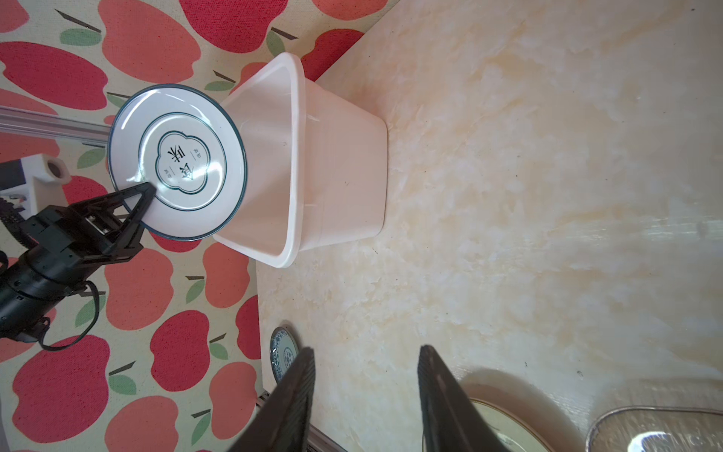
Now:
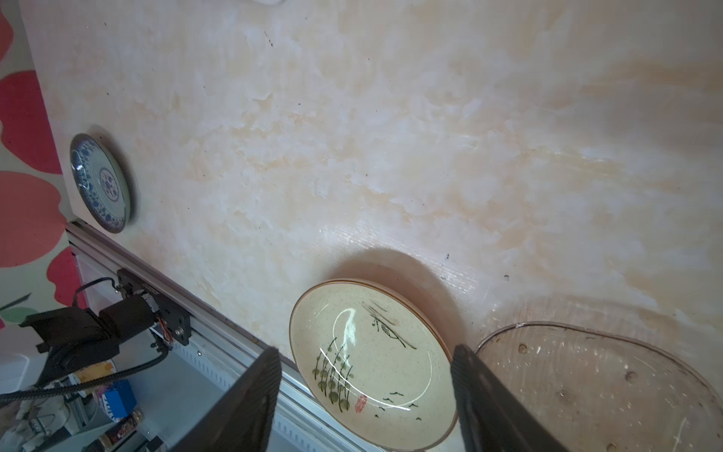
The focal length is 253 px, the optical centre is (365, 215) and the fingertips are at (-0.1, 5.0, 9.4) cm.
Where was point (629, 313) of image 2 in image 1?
[704, 387]
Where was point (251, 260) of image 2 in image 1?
[384, 402]
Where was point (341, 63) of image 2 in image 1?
[414, 253]
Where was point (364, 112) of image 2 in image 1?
[434, 275]
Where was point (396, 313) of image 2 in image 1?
[508, 430]
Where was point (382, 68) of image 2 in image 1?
[436, 250]
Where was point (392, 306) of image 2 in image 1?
[502, 421]
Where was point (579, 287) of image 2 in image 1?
[643, 369]
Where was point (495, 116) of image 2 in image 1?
[508, 259]
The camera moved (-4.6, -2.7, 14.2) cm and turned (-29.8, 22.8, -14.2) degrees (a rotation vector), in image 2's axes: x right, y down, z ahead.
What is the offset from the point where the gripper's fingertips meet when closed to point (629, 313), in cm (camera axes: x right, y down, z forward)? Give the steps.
Same point in image 1: (704, 387)
Lens distortion: small
Without the rotation = (704, 387) rotated by (29.8, -22.8, 14.2) degrees = (467, 248)
Shift in x = 467 - 629 = -162 px
Pixels from centre = 467 - 365 = 102 px
Depth = (focal length · move right - pixels from centre · move ahead) / shift = (253 · (-4.6) - 102 · 14.2) / (-162) = (-1163.8 - 1448.4) / (-162) = -2612.2 / (-162) = 16.1 cm
Right of the camera ≈ 16.8 cm
Down from the camera ≈ 5.8 cm
From the fingertips = (right, down, depth) - fingertips = (16.8, 5.8, 16.1) - (-0.1, 5.0, 9.4) = (16.9, 0.8, 6.7) cm
If I closed now, would that point be between the fingertips? no
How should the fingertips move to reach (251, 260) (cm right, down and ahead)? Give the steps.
Same point in image 1: (384, 402)
Lens distortion: small, but non-square pixels can throw off triangulation
Estimated depth ≈ 32.2 cm
Right of the camera ≈ -14.5 cm
Down from the camera ≈ 5.4 cm
From the fingertips = (right, down, depth) - fingertips = (-14.5, 5.4, 32.2) - (-0.1, 5.0, 9.4) = (-14.4, 0.4, 22.8) cm
If I closed now, would that point be between the fingertips? no
